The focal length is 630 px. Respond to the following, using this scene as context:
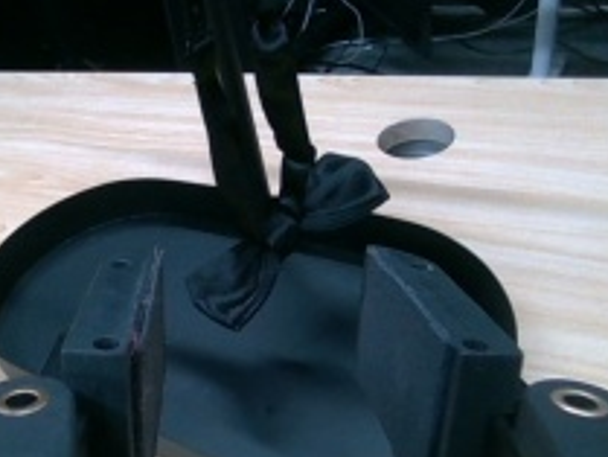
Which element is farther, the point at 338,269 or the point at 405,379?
the point at 338,269

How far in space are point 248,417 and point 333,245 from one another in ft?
0.375

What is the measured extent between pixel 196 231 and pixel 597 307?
0.728 ft

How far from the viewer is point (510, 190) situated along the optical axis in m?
0.384

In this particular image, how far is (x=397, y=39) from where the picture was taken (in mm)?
1992

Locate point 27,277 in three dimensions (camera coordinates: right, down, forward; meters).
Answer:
(-0.178, 0.031, 0.387)

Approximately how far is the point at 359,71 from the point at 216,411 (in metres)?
1.722

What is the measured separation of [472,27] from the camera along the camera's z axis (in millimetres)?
2005

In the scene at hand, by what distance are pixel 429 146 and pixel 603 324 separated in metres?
0.172

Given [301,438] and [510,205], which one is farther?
[510,205]

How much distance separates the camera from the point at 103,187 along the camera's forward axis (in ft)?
1.324

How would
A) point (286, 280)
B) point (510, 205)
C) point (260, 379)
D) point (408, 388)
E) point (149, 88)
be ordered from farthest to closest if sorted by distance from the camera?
point (149, 88) → point (510, 205) → point (286, 280) → point (260, 379) → point (408, 388)

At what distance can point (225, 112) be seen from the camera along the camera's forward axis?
9.88 inches

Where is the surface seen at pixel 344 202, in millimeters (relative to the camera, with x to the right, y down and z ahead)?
(17, -11, 286)

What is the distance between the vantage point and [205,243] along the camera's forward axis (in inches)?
15.15

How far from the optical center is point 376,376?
0.098 metres

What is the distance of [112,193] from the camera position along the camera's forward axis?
406 mm

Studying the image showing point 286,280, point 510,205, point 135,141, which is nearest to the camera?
point 286,280

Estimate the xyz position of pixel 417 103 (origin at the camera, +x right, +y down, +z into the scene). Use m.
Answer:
(0.079, -0.089, 0.479)

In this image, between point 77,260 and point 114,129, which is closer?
point 77,260

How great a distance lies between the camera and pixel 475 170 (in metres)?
0.404

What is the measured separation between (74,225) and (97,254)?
1.23 inches

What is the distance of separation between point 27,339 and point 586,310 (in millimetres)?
289
